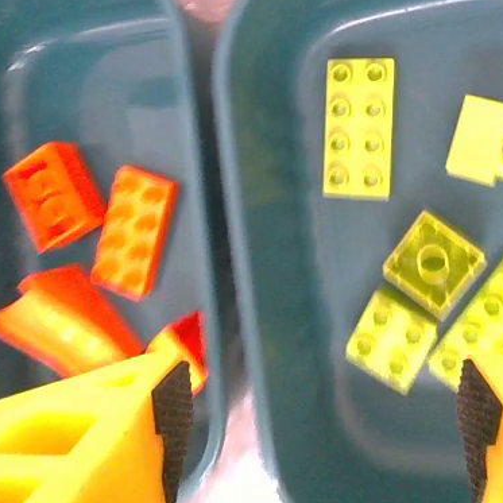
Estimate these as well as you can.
For the yellow-green lego at (360, 84) to reach the orange lego at (51, 188), which vertical direction in the image does it need to move?

down

The orange lego at (51, 188) is where the yellow-green lego at (360, 84) has to end up. Which way does it move, left or right?

left

Will the fingertips go beyond the orange lego at (51, 188) if the gripper is pushed forward 12 cm?

no

